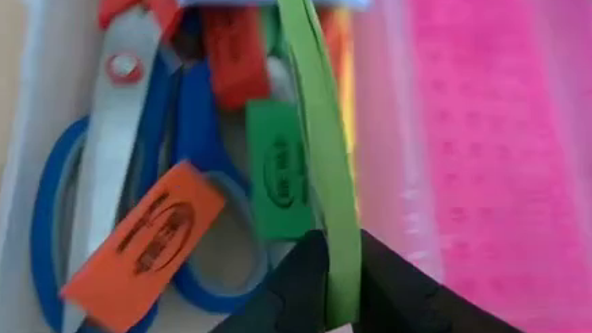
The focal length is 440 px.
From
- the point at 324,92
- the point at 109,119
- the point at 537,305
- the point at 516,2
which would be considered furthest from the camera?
the point at 516,2

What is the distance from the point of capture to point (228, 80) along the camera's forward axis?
0.501 ft

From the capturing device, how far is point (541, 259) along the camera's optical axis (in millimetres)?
228

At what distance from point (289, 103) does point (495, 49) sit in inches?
6.86

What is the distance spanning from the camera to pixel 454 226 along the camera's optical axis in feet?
0.69

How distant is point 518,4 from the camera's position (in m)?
0.28

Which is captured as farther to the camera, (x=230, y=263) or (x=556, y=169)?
(x=556, y=169)

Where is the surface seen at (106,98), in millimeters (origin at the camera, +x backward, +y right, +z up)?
(-133, -58, 21)

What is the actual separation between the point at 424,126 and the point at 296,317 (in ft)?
0.57

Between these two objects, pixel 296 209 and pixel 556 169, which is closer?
pixel 296 209

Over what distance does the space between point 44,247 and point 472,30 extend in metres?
0.25

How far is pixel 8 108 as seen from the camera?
0.439ft

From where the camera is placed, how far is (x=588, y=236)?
9.02 inches

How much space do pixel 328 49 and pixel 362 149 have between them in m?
0.04

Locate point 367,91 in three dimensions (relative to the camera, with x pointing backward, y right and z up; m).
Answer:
(-0.190, 0.031, 0.032)

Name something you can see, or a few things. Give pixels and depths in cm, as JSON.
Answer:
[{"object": "pink perforated lid", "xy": [519, 129], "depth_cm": 25.3}, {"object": "orange eraser", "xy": [146, 244], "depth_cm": 12.0}]

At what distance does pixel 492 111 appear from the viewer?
9.76 inches

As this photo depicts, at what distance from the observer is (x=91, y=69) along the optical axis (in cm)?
14.0
